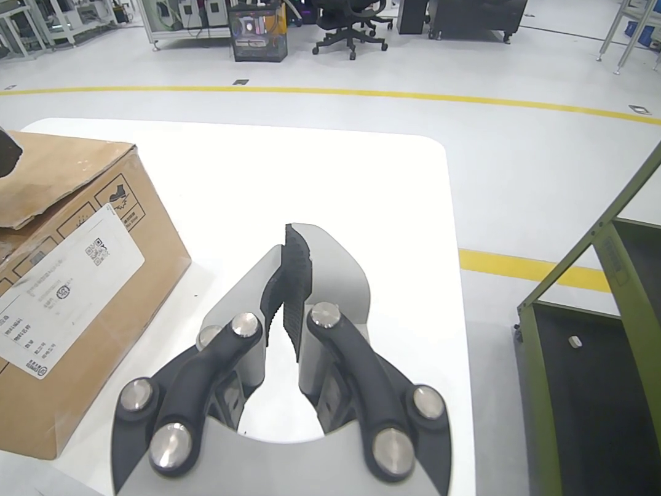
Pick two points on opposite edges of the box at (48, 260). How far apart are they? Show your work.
True size ≈ 30.0 cm
Edge pixels: (48, 135), (48, 458)
Size in pixels = 458 − 135 = 323 px
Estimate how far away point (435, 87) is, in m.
2.126
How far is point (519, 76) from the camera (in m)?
2.173
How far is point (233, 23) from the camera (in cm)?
261.8
